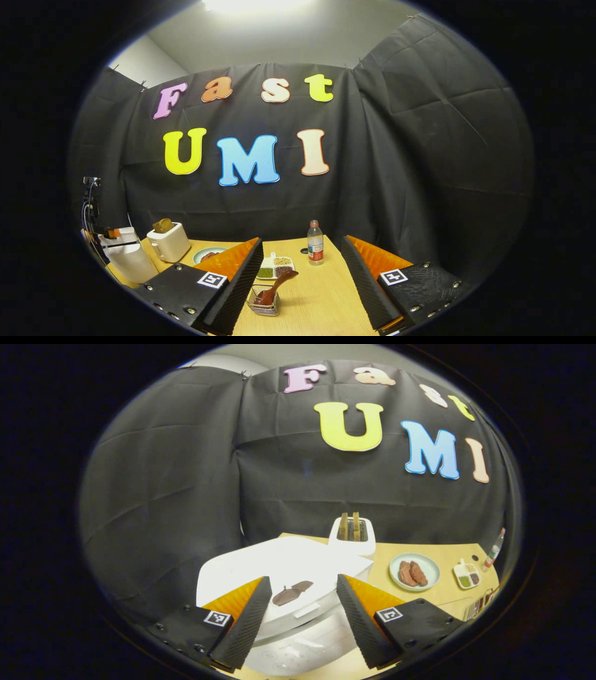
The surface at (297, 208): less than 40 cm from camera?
Nope.
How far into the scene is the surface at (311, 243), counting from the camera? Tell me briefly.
About 53.3 cm.
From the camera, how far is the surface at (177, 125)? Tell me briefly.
I'd estimate 79.9 cm.
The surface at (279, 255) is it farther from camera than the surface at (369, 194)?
Nope.
